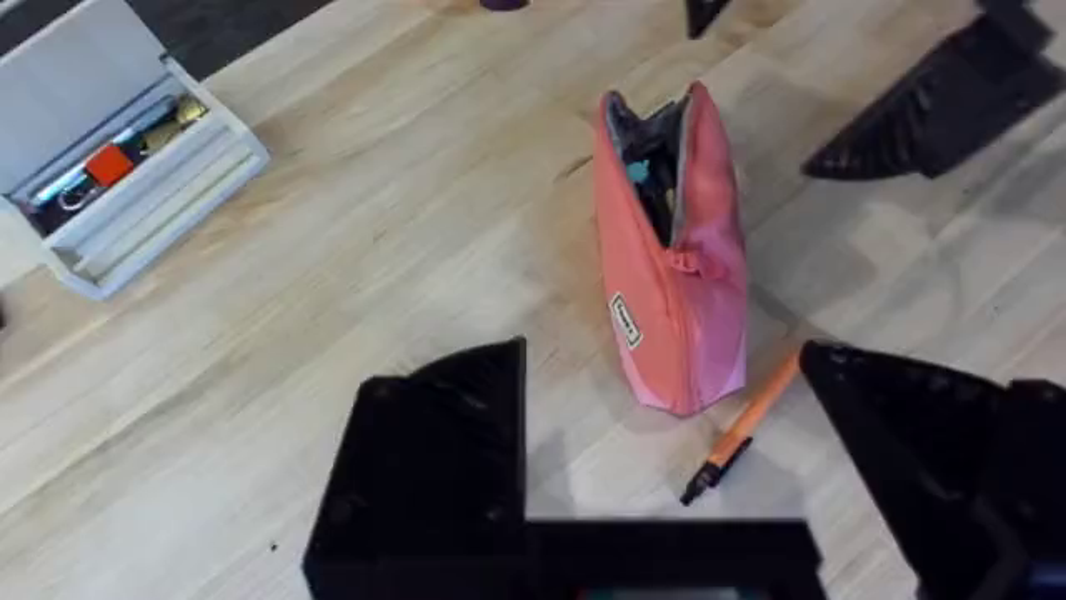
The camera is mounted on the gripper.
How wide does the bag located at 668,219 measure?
around 4 inches
